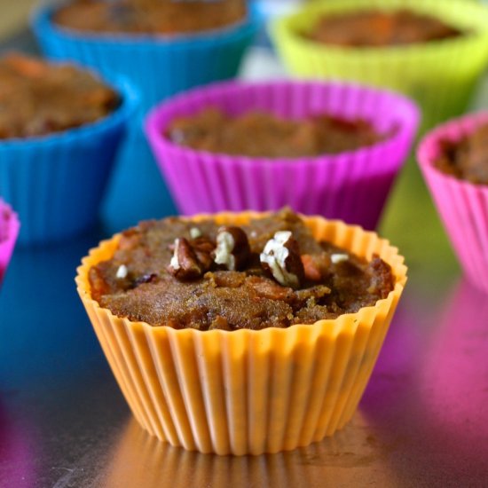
Need to know the nearer one: the blue silicone cupcake liner at pixel (152, 55) or the muffin at pixel (255, 341). Answer: The muffin.
Planning a pinch grasp on the chopped pecan piece at pixel (283, 259): how wide is it? Answer: About 0.3 inches.
how long is the thing, the magenta silicone cupcake liner at pixel (287, 177) Answer: About 2.7 inches.
Estimate the muffin at pixel (255, 341)'s real width, not how big it looks in the image. Answer: About 2.4 inches.
The chopped pecan piece at pixel (283, 259) — how long is it? Answer: About 0.5 inches.
